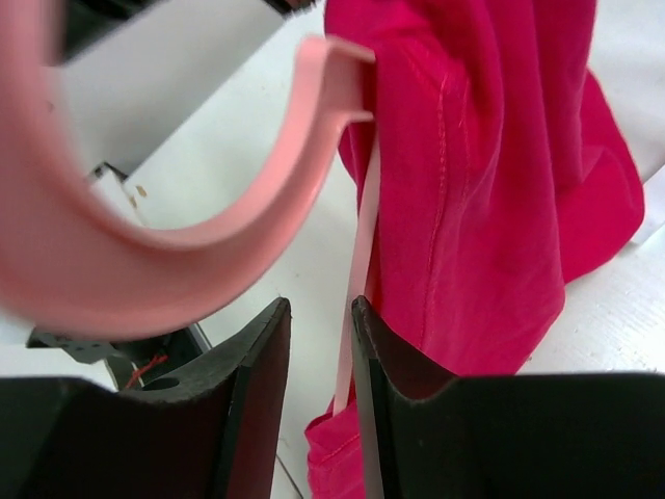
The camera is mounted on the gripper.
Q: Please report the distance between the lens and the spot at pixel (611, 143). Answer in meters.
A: I'd say 0.310 meters.
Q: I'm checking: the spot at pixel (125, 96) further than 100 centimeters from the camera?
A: No.
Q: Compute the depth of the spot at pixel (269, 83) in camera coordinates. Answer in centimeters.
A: Depth: 55.7 centimeters.
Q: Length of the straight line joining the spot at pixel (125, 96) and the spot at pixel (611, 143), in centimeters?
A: It comes to 60.8 centimeters.
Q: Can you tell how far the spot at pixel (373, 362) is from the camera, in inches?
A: 3.4 inches or so.
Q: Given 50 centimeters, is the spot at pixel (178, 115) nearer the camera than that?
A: No.
